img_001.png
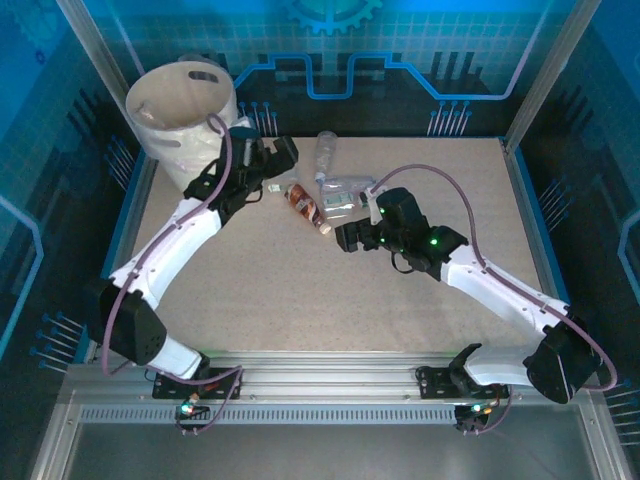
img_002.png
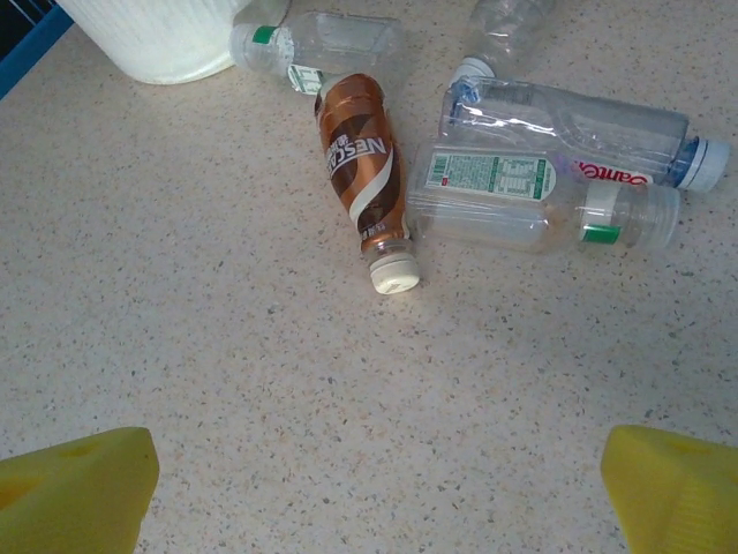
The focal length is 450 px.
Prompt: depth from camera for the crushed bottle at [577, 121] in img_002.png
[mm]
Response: 295 mm.

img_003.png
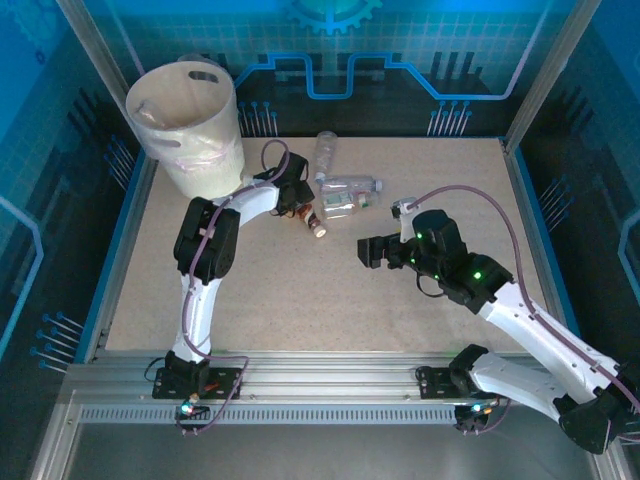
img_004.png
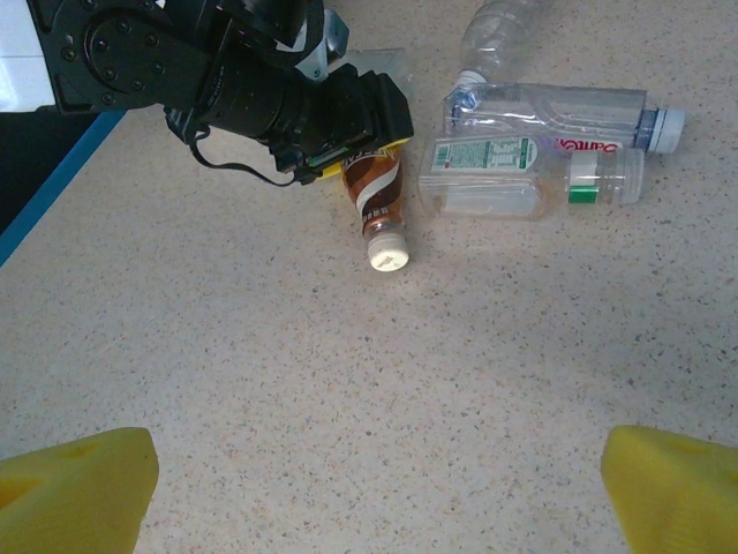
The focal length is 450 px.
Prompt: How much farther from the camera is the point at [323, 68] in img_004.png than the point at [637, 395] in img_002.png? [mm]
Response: 83 mm.

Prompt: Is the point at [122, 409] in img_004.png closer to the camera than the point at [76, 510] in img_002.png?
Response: No.

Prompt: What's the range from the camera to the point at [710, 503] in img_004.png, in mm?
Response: 66 mm.

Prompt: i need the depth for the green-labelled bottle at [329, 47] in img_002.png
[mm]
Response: 362 mm.

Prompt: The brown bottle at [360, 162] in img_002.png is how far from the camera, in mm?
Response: 309 mm.

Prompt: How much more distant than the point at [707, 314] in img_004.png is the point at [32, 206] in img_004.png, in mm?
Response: 335 mm.

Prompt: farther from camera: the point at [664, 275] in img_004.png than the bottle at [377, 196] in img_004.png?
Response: No.

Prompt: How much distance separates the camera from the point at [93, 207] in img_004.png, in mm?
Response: 578 mm.

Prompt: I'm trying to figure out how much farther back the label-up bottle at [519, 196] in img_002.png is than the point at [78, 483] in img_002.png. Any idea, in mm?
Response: 201 mm.

